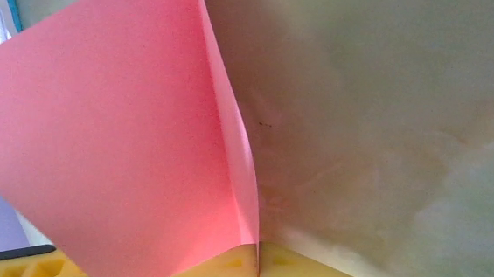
Looking down the gripper's axis, the fingertips are behind the paper at column 105, row 125 by 17 millimeters.
To reach the paper at column 105, row 125, the hand has to go left.
